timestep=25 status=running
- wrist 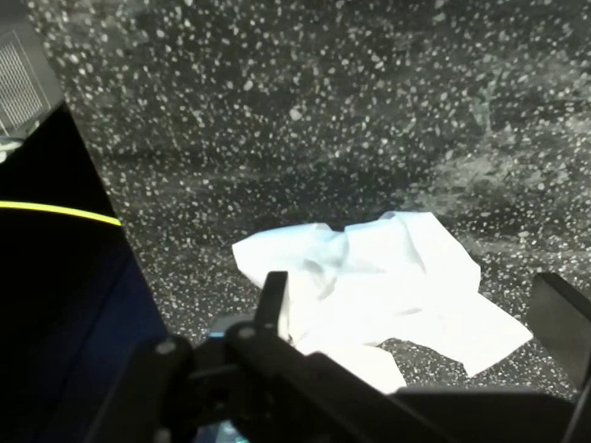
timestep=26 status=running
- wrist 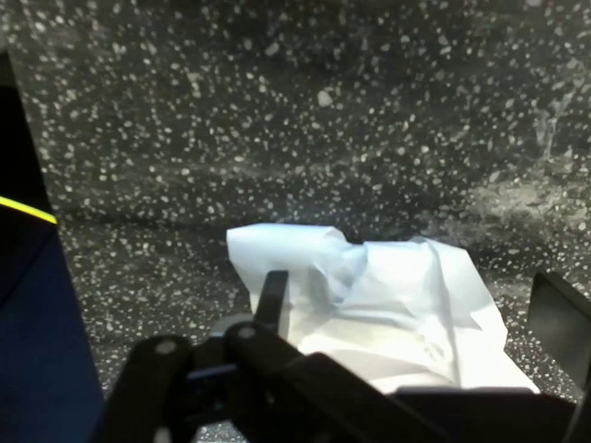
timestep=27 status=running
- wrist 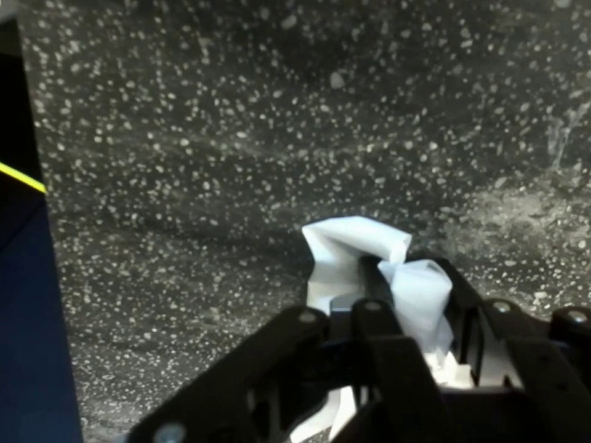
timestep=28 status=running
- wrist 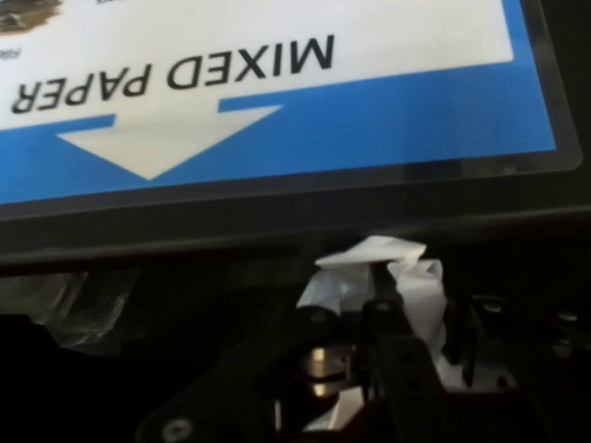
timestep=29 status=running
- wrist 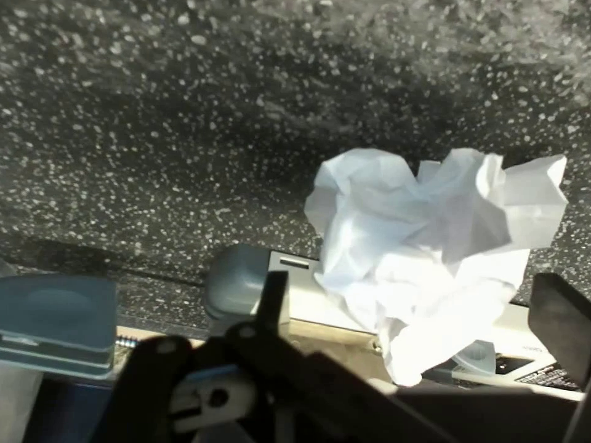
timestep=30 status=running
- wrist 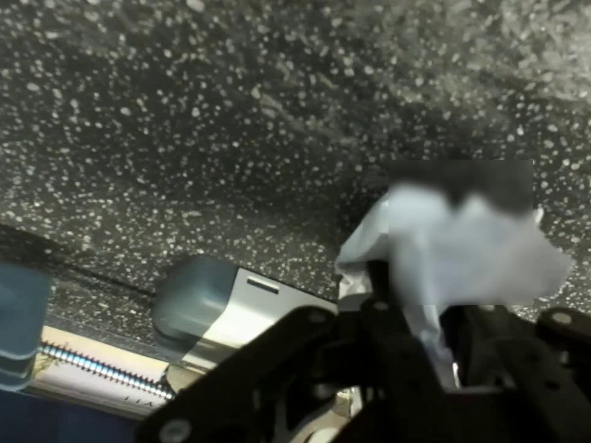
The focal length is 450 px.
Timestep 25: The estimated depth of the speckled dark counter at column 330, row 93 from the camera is 6.5 inches.
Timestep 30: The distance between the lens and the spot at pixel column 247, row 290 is 7.9 inches.
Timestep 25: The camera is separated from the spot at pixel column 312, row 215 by 8.1 inches.
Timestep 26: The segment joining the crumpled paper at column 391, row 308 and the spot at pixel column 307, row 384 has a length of 3.2 inches.
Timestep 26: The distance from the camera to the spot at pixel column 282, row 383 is 3.6 inches.
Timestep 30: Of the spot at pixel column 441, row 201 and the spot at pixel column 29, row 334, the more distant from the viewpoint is the spot at pixel column 29, row 334.
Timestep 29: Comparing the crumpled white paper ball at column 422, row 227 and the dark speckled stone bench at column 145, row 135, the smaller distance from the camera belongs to the crumpled white paper ball.
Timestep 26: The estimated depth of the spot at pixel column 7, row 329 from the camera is 23.6 inches.
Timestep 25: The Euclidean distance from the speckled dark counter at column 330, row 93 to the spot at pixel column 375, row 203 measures 2.2 inches.
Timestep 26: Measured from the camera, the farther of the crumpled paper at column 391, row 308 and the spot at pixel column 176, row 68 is the crumpled paper at column 391, row 308.
